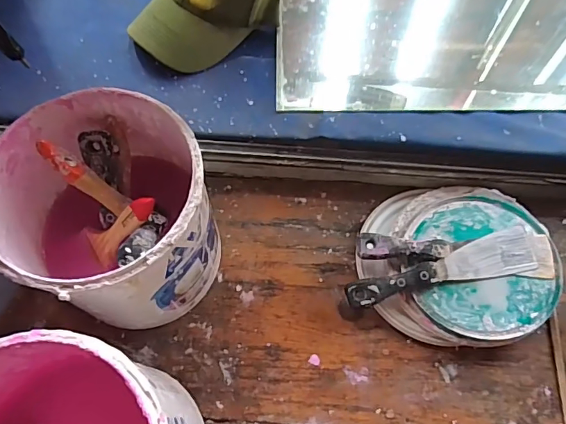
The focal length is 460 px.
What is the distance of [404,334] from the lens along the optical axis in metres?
0.49

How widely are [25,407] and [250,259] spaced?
10.07 inches

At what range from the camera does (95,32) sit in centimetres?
62.5

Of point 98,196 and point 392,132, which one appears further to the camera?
point 392,132

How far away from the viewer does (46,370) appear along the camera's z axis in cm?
38.8

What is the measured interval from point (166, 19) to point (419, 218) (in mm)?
404

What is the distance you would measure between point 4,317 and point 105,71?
324 mm

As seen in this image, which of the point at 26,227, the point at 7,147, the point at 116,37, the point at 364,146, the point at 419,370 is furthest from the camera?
the point at 116,37

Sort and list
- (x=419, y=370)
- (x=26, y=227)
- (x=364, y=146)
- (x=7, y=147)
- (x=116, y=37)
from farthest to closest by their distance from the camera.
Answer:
(x=116, y=37)
(x=364, y=146)
(x=419, y=370)
(x=26, y=227)
(x=7, y=147)

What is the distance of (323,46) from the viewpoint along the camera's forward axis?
96.4 cm

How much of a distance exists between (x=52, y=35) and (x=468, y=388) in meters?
0.68

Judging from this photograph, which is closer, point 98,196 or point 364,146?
point 98,196

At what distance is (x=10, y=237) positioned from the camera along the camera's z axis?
1.272 ft

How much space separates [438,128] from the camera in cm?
53.3

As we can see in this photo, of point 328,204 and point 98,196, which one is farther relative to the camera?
point 328,204

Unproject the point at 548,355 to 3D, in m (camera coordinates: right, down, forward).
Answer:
(0.279, 0.151, 0.487)

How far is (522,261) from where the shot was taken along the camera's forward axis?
0.49 meters

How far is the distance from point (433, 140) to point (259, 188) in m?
0.21

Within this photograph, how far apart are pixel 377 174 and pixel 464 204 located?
10.4 centimetres

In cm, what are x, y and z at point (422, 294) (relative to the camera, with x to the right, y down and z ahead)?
(14.8, 8.8, 49.1)

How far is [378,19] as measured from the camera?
0.91 m

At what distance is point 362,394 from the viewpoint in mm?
470

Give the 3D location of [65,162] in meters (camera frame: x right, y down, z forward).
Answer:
(-0.189, -0.044, 0.395)
